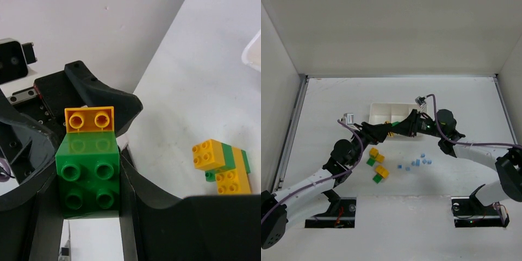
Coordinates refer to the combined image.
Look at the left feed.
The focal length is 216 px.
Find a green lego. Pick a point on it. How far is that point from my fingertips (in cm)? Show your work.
Where the fingertips would meet: pixel (92, 159), depth ≈ 14.9 cm
Green lego: pixel (88, 174), depth ≈ 10.9 cm
Forward = object depth - fingertip depth = 10.9 - 14.9 = -4.0 cm
Right of the fingertips ≈ -0.1 cm
Down from the fingertips ≈ 0.2 cm
Distance = √(forward² + right² + down²) = √((-4.0)² + (-0.1)² + 0.2²) = 4.0 cm
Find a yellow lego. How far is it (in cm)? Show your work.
Location: (89, 119)
Edge pixels: (65, 120), (114, 118)
Size in pixels = √((114 - 65)² + (120 - 118)²) = 49 px
Actual size ≈ 3.1 cm
Depth = focal length · actual size / size in pixels = 216 · 3.1 / 49 = 13.7 cm
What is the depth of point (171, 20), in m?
0.629
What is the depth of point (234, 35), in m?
0.361
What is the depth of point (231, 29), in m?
0.372
